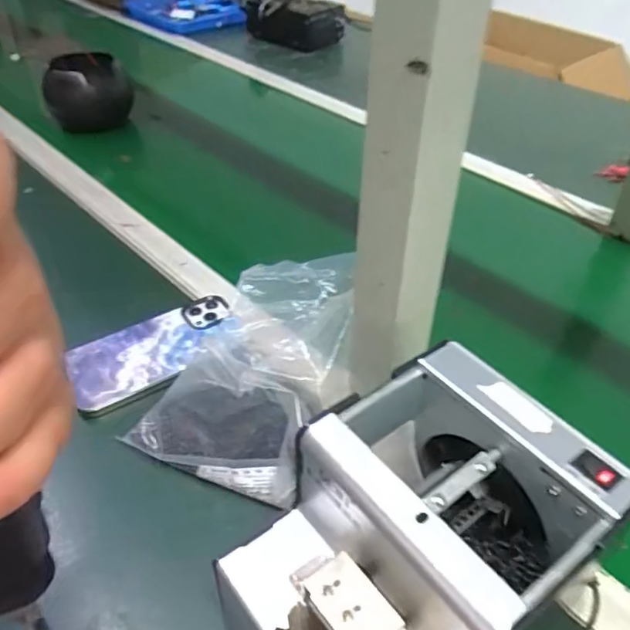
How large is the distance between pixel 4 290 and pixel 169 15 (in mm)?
1620

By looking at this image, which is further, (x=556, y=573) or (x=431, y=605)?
(x=431, y=605)

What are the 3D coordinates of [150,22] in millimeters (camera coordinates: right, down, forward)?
(-413, -732, 1477)

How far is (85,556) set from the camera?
0.416 meters

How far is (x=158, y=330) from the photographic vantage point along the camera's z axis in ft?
1.798

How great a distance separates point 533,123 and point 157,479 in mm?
857

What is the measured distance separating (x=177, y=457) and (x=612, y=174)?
0.702 meters

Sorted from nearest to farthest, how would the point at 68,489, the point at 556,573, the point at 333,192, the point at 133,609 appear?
the point at 556,573 < the point at 133,609 < the point at 68,489 < the point at 333,192

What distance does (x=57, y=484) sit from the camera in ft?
1.475

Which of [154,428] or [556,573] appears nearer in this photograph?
[556,573]

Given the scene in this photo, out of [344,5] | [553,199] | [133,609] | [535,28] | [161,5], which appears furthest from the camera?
[535,28]

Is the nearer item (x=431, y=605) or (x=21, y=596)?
(x=21, y=596)

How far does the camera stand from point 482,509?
1.096ft

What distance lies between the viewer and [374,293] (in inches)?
15.09

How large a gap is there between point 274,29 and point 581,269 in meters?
0.891

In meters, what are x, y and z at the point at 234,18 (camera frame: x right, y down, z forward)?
(-0.197, -0.721, 1.436)

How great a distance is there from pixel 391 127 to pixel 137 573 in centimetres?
33.5

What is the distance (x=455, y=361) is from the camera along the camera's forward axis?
330 mm

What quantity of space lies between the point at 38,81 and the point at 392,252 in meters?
0.812

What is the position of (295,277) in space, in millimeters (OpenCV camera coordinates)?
(-17, -33, 521)

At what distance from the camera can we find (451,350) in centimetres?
33.5

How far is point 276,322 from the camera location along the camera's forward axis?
19.91 inches

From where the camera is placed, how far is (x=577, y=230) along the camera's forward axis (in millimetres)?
726
